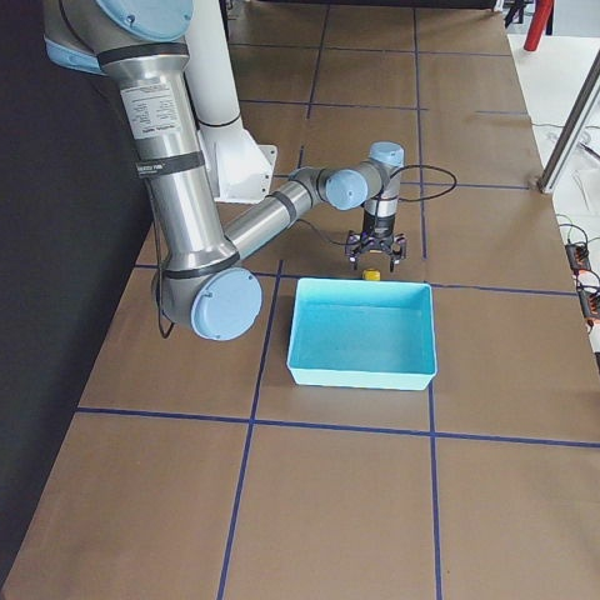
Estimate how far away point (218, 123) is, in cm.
127.3
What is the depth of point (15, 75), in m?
0.863
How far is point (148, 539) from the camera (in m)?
0.892
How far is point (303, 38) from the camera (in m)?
1.991
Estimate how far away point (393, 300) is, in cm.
117.8
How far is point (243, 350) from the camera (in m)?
1.123
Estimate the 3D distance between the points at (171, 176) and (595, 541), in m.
0.996
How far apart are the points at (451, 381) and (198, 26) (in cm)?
100.8
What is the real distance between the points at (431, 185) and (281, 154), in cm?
50.8
